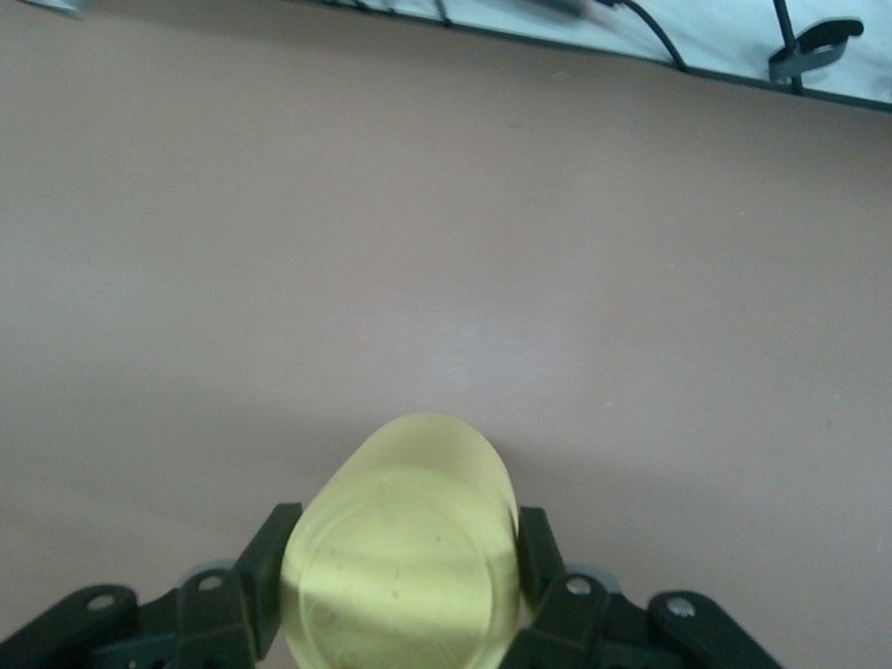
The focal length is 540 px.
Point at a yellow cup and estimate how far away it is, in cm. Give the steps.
Location: (400, 560)
Opposite edges: (289, 541), (514, 541)
Apparent size = 514 - 289 = 225 px
True size ~ 5.2 cm
Depth = focal length * true size / apparent size = 540 * 5.2 / 225 = 12.5 cm
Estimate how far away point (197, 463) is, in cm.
32.3
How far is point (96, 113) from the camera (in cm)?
35.8
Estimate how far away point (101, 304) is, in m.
0.340
